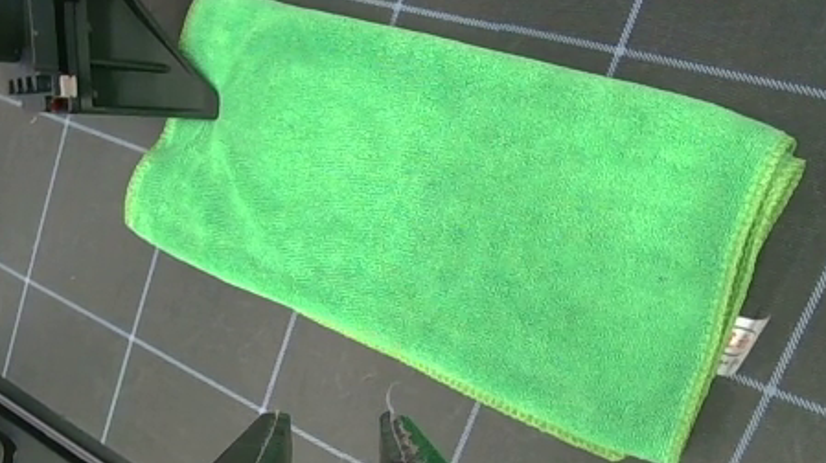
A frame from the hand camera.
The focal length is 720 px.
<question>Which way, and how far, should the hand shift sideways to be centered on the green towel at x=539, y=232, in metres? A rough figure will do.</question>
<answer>0.08 metres right.</answer>
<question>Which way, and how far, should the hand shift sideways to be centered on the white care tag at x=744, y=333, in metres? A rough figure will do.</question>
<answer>0.16 metres right.</answer>
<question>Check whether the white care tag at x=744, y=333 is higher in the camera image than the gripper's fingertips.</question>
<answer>Yes.</answer>
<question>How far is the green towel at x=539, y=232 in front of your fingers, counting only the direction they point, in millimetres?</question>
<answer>145 millimetres.</answer>
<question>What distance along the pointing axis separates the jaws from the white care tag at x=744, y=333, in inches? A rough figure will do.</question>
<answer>4 inches.</answer>
